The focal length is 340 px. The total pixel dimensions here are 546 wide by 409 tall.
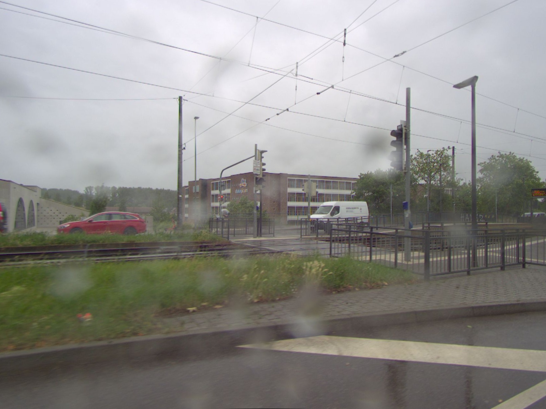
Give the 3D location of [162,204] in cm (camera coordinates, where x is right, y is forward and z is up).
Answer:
(-1747, 5275, -4)

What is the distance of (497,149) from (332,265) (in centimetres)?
7082

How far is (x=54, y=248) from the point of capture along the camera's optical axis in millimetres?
10610

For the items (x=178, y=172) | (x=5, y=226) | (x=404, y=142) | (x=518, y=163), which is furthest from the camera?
(x=518, y=163)

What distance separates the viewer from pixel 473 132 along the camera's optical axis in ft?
28.0

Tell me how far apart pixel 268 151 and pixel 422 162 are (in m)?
44.7

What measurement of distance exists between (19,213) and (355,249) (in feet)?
45.4

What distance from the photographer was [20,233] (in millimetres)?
11453

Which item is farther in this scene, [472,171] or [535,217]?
[535,217]

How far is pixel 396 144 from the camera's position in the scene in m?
9.07

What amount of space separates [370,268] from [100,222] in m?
16.2

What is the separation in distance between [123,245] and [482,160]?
6834cm

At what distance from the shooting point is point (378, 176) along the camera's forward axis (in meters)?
46.0

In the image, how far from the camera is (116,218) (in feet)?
61.1

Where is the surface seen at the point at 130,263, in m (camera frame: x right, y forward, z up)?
(-2.46, 5.74, -0.97)

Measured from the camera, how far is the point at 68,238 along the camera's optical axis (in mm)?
11444

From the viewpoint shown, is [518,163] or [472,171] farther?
[518,163]

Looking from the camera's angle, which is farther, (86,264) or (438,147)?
(438,147)

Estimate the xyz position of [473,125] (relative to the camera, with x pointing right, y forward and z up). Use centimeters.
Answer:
(496, 844, 187)

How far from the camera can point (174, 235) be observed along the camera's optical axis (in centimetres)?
1375

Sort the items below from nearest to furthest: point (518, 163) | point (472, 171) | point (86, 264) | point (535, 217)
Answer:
1. point (86, 264)
2. point (472, 171)
3. point (535, 217)
4. point (518, 163)

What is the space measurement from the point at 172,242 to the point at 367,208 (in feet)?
65.7

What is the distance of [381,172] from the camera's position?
4731 centimetres
